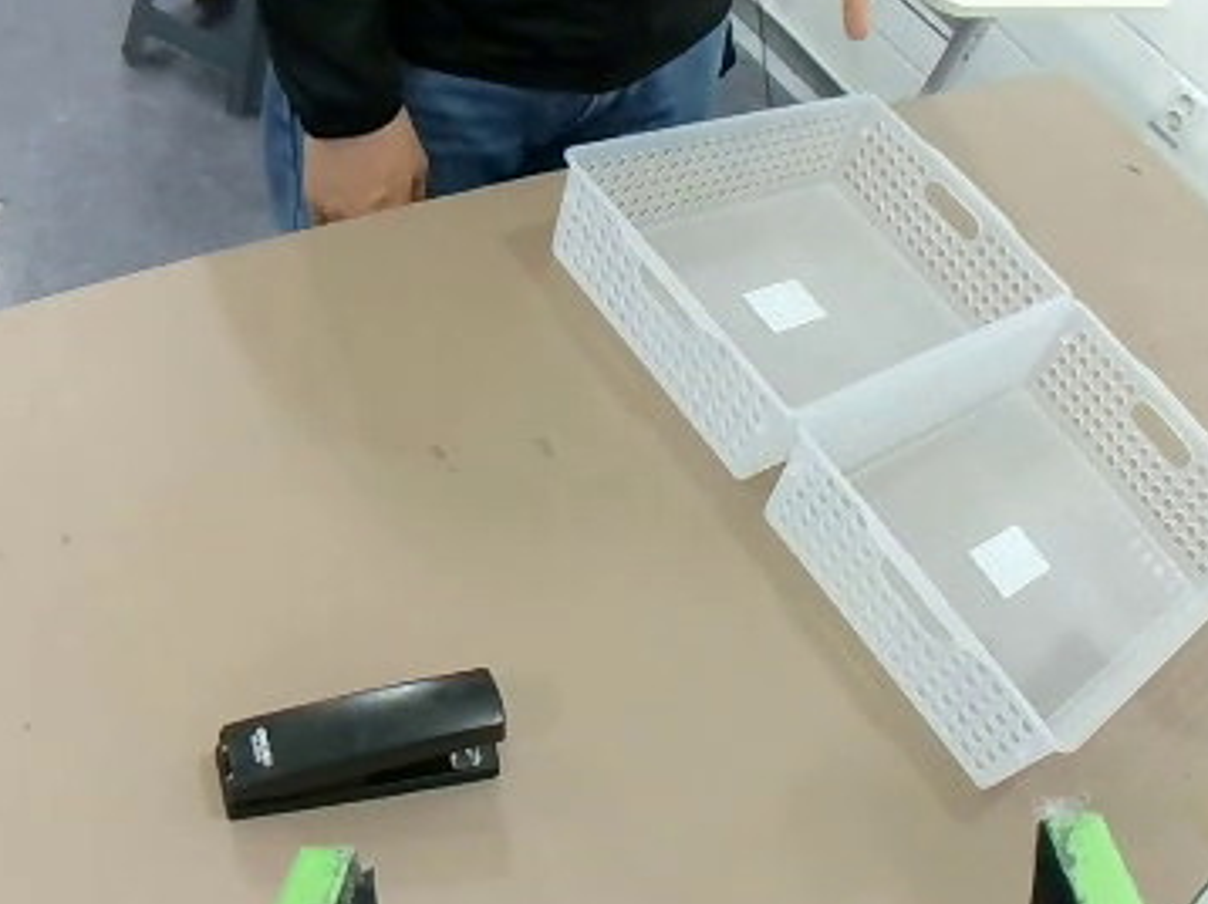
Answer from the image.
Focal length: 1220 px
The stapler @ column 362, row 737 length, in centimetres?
11.6 centimetres
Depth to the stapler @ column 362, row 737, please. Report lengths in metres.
0.466 metres
